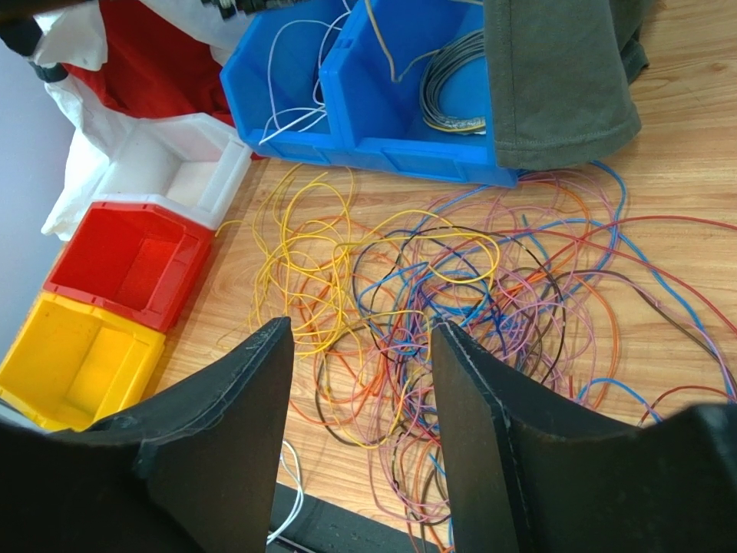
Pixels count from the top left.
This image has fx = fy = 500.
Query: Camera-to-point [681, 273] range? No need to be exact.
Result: 32 centimeters.
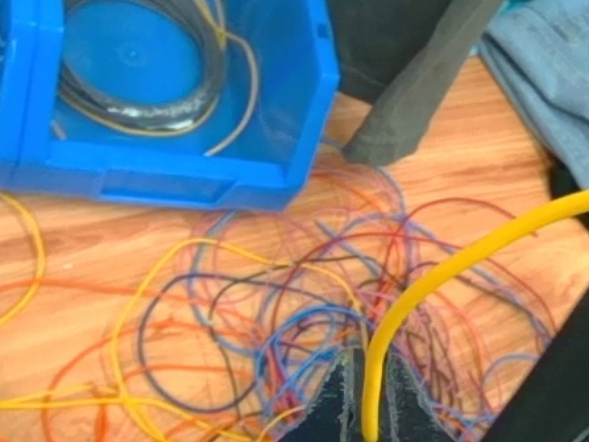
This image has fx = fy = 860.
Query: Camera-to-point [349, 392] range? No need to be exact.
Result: 12 centimeters.
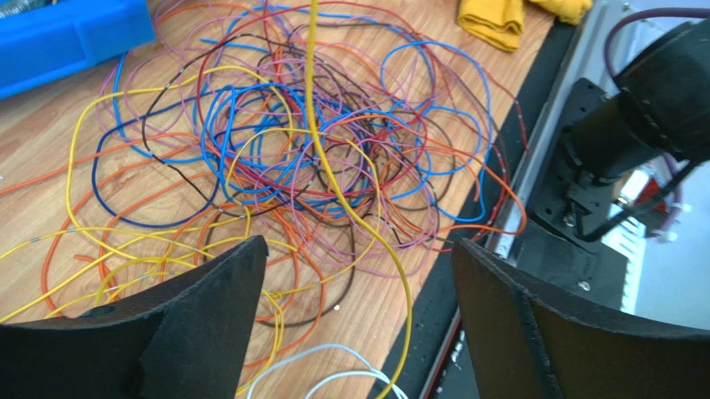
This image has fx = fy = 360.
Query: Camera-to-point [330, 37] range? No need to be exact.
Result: 32 centimeters.
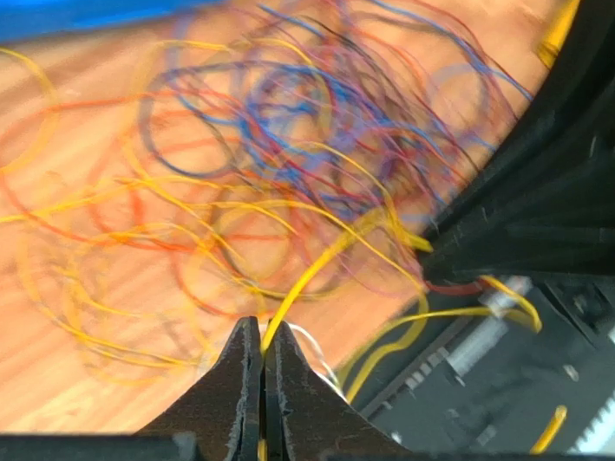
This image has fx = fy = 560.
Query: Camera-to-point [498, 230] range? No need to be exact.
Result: 21 centimeters.
